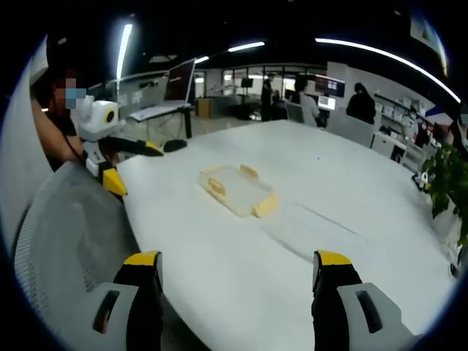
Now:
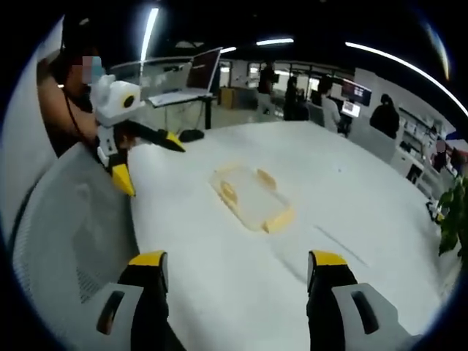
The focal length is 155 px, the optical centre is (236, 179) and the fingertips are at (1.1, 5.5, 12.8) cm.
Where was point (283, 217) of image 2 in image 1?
[270, 202]
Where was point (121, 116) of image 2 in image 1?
[104, 131]
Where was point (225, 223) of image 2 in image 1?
[216, 214]
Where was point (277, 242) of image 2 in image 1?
[268, 224]
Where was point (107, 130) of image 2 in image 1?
[93, 144]
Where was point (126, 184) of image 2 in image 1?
[117, 184]
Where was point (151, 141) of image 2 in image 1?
[134, 153]
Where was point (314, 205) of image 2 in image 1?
[299, 190]
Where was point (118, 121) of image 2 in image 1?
[101, 137]
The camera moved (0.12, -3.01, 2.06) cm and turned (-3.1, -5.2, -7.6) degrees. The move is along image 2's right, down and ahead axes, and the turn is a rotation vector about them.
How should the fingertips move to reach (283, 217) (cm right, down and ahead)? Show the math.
Match in image 1: (270, 202)
Lens distortion: small
Without the rotation = (270, 202) rotated by (3.1, 5.2, 7.6) degrees = (282, 199)
Disparity in y = 199 - 217 = -18 px
Pixels from centre = 199 - 179 = 20 px
Depth = (focal length * move down - pixels from centre * move ahead) / disparity = (155 * (-3.01) - 20 * 2.06) / (-18) = (-466.55 - 41.2) / (-18) = -507.75 / (-18) = 28.2 cm
Right of the camera ~ 9.1 cm
Down from the camera ~ 7.2 cm
From the fingertips = (right, down, depth) - fingertips = (9.1, 7.2, 28.2) - (1.1, 5.5, 12.8) = (8.0, 1.7, 15.4) cm
Would the fingertips close on that exact spot? no
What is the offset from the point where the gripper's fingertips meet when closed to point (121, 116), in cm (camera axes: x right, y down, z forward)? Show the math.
Match in image 1: (104, 131)
Lens distortion: too large to triangulate
Depth by eye ~ 18.5 cm
Right of the camera ~ -18.6 cm
Down from the camera ~ -10.3 cm
From the fingertips = (right, down, depth) - fingertips = (-18.6, -10.3, 18.5) - (1.1, 5.5, 12.8) = (-19.7, -15.8, 5.7) cm
Would the fingertips close on that exact spot? no
